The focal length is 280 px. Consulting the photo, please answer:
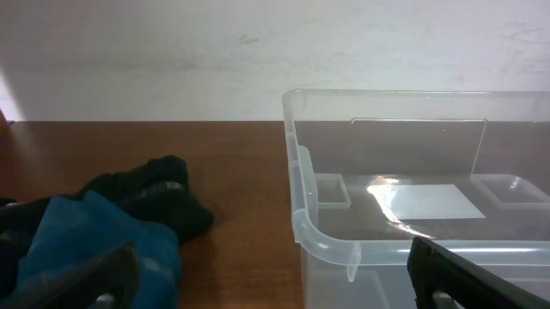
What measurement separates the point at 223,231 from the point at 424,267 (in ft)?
0.917

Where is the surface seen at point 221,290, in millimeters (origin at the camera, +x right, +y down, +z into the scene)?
(-53, 131, 268)

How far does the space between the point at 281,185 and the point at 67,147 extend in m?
0.413

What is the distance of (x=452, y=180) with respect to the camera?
42.7cm

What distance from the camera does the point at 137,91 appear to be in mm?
590

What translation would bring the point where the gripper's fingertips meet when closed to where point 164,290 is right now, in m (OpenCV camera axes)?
(-0.088, 0.074, 0.126)

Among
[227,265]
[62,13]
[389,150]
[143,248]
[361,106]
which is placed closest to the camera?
[143,248]

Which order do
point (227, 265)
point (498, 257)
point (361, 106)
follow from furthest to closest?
point (361, 106) > point (227, 265) > point (498, 257)

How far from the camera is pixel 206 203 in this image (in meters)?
0.381

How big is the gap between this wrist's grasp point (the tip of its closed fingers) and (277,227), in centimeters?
25.3

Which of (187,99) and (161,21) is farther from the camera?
(187,99)

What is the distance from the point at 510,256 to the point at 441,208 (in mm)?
240

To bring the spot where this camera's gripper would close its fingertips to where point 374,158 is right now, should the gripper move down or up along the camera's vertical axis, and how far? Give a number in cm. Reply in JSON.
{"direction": "up", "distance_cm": 2.9}

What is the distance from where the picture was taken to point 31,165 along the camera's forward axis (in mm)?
459

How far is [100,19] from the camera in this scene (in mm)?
523

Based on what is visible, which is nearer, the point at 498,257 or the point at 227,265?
the point at 498,257

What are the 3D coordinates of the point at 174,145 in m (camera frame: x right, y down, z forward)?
(-0.190, -0.018, 0.523)

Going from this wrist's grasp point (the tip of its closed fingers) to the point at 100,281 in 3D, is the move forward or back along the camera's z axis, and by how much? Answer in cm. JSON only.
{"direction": "back", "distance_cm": 2.0}

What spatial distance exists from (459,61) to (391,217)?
42.4 centimetres

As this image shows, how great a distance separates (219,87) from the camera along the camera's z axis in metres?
0.590

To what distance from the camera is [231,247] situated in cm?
31.5

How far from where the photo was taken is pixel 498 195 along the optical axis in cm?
39.6

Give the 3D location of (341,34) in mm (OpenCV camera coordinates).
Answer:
(128, -237, 547)

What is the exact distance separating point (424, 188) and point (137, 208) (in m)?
0.389

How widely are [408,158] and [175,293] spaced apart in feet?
1.168

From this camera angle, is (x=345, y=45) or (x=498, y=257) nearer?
(x=498, y=257)

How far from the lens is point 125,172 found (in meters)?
0.384
